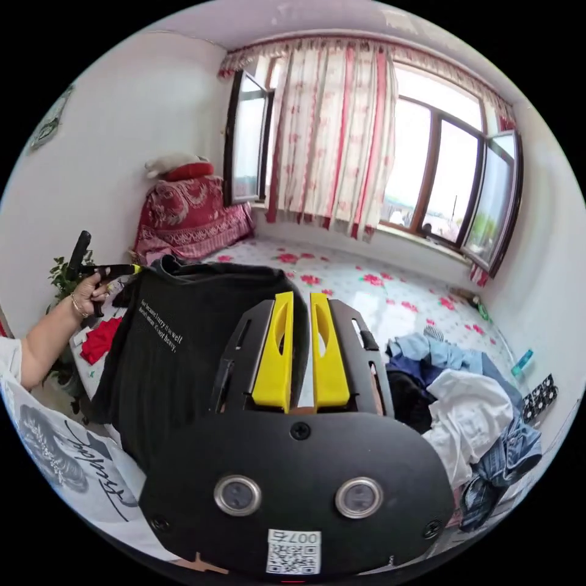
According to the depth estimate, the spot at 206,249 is 1.34 m from the camera.
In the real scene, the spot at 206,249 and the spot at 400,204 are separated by 2.00 m, point to point.
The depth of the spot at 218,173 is 1.34 m.
